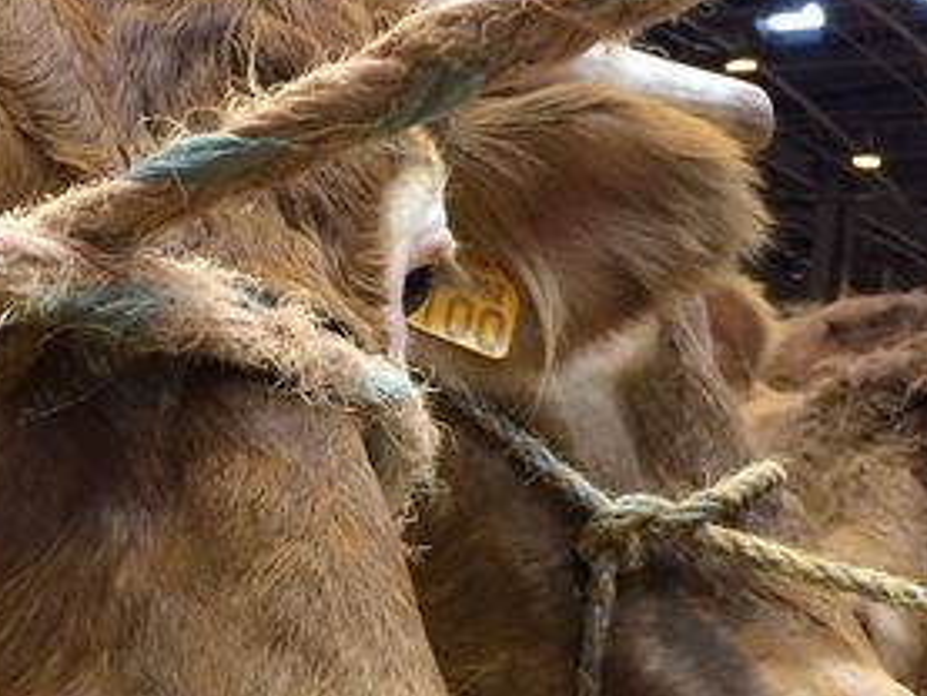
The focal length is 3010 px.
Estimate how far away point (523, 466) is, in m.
1.300
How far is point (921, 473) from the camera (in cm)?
158.6
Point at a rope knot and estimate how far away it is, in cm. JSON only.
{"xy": [674, 513], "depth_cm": 126.7}
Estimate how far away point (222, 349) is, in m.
0.852
